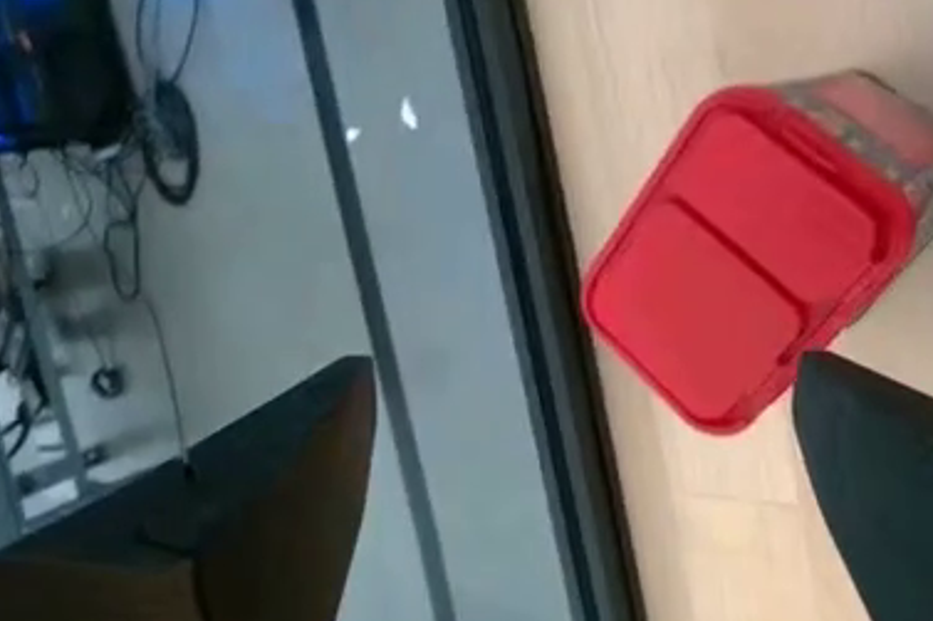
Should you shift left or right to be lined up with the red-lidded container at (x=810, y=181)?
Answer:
Right.
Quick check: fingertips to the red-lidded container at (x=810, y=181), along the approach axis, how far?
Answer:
Approximately 0.045 metres.
